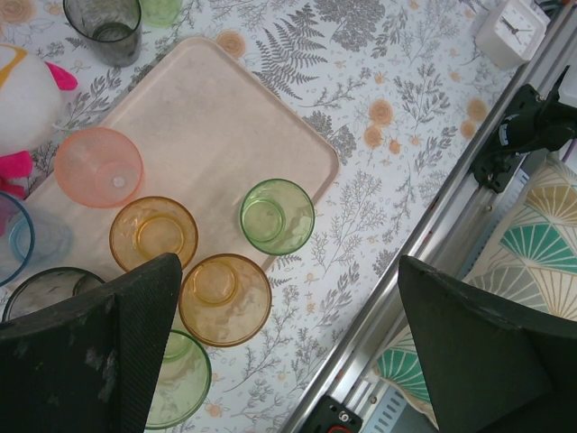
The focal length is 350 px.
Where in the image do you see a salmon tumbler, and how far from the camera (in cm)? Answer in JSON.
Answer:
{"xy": [97, 166], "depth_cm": 40.7}

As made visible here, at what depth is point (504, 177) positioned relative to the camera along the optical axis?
0.57m

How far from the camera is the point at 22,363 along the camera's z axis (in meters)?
0.06

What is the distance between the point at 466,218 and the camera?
561 mm

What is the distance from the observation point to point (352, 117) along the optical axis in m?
0.52

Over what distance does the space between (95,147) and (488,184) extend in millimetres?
565

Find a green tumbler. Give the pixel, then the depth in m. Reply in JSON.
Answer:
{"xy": [277, 216], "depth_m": 0.452}

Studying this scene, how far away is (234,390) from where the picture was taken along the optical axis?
1.476ft

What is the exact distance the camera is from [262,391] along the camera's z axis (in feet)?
1.51

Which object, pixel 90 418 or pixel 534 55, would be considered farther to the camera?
pixel 534 55

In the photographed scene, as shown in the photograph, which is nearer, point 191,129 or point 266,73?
point 191,129

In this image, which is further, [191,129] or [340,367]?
[340,367]

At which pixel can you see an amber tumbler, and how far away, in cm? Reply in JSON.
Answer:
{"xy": [154, 233], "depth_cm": 42.8}

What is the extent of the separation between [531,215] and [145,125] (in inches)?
20.47

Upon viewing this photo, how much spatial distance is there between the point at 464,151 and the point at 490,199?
0.300ft

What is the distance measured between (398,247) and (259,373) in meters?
0.27

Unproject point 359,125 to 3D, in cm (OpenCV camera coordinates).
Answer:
(10.9, -13.4, 51.9)

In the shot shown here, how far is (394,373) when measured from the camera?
1.322 feet

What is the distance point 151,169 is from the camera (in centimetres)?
43.5

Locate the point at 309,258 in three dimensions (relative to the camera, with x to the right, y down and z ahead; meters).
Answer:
(0.034, 0.057, 0.487)
